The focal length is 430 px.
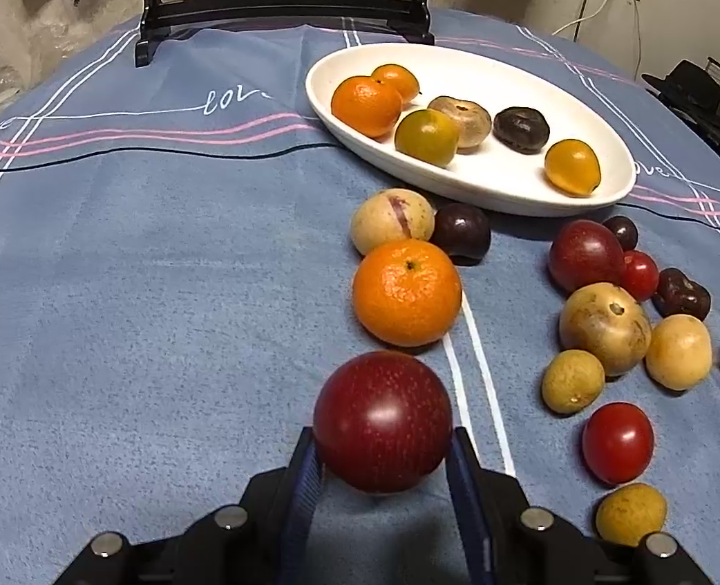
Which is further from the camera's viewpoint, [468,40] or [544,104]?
[468,40]

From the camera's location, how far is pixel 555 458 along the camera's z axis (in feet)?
0.484

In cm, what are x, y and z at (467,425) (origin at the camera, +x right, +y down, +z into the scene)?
(4.2, 5.1, 15.6)

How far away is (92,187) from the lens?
0.727ft

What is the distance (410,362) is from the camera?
0.358 feet

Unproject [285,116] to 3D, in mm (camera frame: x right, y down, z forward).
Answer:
(-51, -120, 269)

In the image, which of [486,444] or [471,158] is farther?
[471,158]

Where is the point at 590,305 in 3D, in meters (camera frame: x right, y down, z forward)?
(0.101, 0.004, 0.168)

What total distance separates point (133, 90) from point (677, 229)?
0.486 meters

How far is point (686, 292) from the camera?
0.198 metres

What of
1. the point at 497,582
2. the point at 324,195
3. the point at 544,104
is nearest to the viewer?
the point at 497,582

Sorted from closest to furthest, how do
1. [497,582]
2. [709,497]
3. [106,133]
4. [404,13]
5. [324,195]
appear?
[497,582]
[709,497]
[324,195]
[106,133]
[404,13]

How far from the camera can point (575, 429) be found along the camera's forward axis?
0.515 ft

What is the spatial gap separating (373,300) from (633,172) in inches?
9.12

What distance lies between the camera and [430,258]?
0.540ft

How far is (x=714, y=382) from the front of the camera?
0.584 feet

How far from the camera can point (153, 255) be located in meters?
0.194

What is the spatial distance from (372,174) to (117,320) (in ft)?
0.516

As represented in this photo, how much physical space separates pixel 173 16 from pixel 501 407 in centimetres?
55.2

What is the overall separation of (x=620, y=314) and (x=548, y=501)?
3.55 inches

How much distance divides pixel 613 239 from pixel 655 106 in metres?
0.493

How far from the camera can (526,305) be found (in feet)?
0.658

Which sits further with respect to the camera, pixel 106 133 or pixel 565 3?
pixel 565 3
